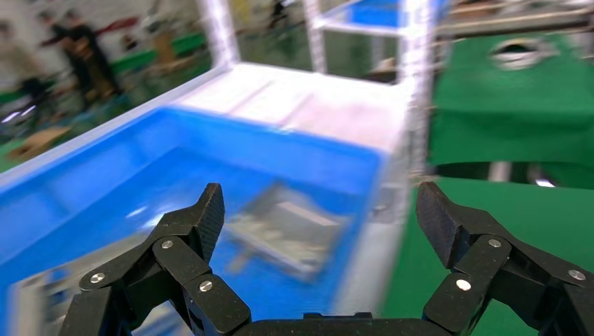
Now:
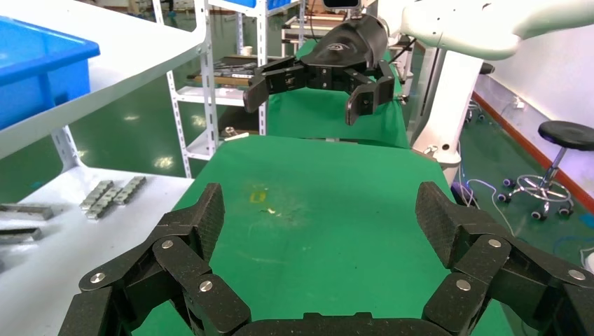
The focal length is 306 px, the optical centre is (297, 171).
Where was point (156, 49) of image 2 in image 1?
[385, 116]
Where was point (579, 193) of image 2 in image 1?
out of view
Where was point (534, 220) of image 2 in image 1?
out of view
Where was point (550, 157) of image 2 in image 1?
out of view
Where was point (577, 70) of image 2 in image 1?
out of view
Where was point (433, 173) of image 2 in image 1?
out of view
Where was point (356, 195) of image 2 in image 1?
out of view
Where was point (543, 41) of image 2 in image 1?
out of view
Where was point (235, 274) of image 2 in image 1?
out of view
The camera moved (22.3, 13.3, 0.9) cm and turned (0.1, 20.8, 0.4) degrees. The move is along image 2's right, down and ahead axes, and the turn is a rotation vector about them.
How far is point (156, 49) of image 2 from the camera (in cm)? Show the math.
Same point in image 1: (385, 116)
Lens distortion: small
With the camera's turn undone = (385, 116) rotated by (-0.1, -20.8, -0.4) degrees = (271, 118)
Parallax in x = 271 - 156 = 115 px
Pixels from centre = 271 - 297 = -26 px
Depth = (focal length * move right - pixels from centre * move ahead) / parallax = (306 * 22.3 - (-26) * 0.9) / 115 = (6823.8 - (-23.4)) / 115 = 6847.2 / 115 = 59.5 cm
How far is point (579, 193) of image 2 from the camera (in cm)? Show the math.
Same point in image 1: out of view, so can't triangulate
Estimated depth: about 234.1 cm
